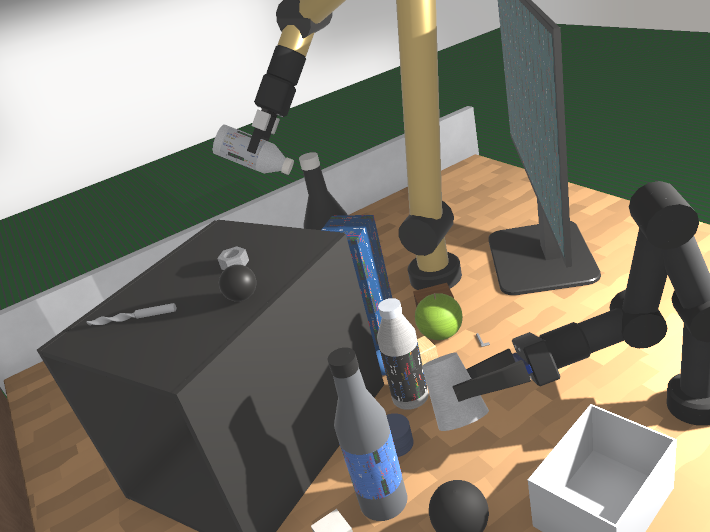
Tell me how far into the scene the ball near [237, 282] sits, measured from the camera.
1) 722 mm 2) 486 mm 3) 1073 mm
1)
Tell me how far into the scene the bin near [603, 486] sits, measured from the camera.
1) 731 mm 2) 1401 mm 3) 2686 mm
1)
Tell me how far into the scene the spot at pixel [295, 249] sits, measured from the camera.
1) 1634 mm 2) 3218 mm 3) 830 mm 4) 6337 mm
3)
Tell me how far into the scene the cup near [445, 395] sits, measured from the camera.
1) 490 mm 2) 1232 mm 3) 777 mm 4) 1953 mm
3)
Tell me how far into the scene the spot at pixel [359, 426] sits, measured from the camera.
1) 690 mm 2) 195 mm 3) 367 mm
1)
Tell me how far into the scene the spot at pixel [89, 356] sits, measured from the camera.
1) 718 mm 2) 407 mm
1)
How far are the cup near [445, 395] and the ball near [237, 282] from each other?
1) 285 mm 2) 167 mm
1)
